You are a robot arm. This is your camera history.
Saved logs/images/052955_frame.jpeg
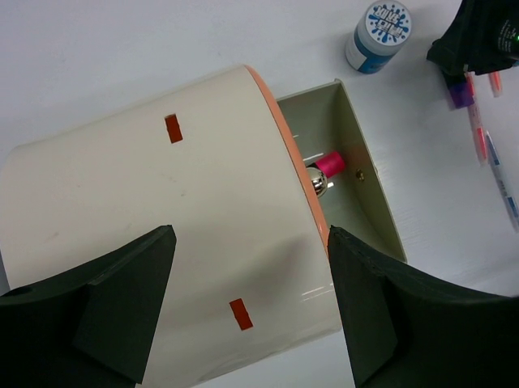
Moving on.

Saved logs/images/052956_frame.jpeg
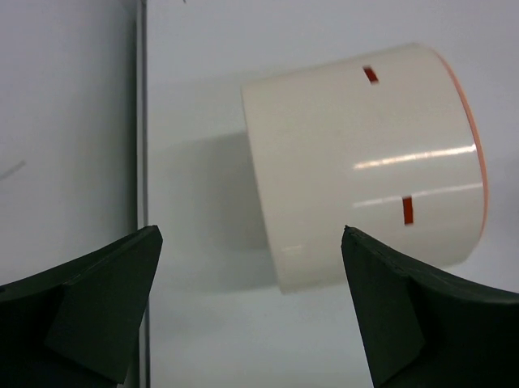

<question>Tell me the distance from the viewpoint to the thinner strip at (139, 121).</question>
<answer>21.0 inches</answer>
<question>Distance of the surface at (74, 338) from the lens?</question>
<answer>3.2 inches</answer>
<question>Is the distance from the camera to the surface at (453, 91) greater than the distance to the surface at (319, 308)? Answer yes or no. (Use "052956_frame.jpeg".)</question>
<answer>No</answer>
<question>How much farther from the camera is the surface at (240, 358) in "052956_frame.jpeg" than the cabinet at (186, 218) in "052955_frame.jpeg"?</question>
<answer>11.0 inches</answer>
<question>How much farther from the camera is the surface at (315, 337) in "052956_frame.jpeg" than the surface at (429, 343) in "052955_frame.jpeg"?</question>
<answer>15.3 inches</answer>
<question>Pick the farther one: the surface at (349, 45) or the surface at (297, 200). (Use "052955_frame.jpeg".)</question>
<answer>The surface at (349, 45)</answer>
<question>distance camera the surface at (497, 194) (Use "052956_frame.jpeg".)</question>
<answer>18.6 inches</answer>
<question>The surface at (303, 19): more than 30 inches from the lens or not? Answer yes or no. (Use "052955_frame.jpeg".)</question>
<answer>No</answer>
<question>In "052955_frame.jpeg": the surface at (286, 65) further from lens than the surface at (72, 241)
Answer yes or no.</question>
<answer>Yes</answer>
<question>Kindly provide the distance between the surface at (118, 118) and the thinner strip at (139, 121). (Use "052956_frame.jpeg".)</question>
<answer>1.7 inches</answer>
